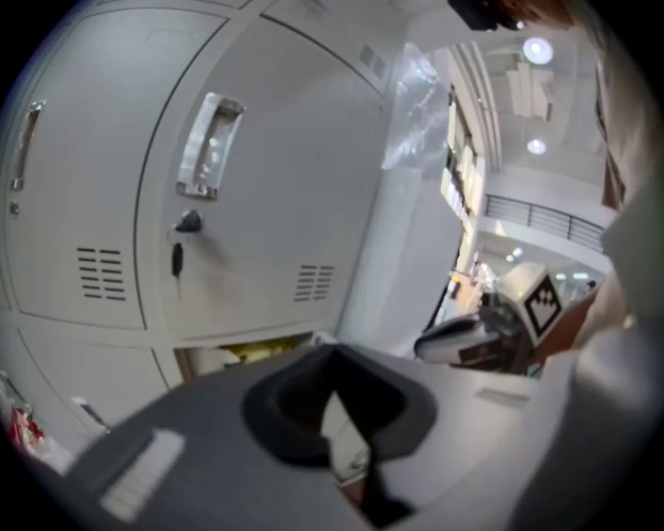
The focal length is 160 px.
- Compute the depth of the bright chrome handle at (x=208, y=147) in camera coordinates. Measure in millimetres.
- 117mm.
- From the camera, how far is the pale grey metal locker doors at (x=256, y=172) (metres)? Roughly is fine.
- 0.16m.
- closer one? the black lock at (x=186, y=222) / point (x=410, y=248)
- The black lock at (x=186, y=222).
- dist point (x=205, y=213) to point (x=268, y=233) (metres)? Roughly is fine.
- 0.07m.
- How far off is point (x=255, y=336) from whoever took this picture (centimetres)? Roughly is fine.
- 22cm.
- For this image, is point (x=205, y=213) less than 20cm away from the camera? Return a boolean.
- True
